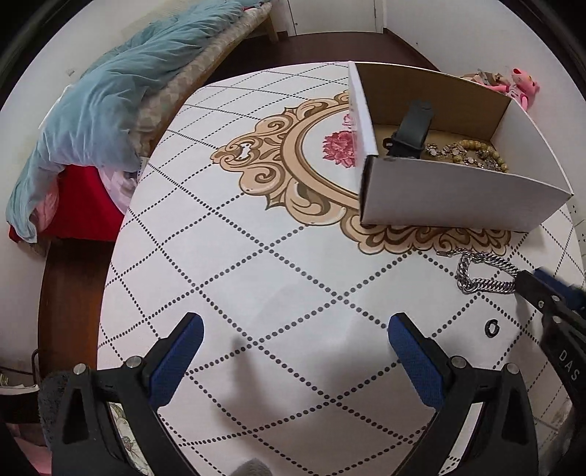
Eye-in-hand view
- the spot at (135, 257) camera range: 18.6 centimeters
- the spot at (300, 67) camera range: 26.9 centimeters
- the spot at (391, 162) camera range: 9.3 centimeters
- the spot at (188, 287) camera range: 16.4 centimeters
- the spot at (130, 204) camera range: 21.6 centimeters
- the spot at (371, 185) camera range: 11.2 centimeters
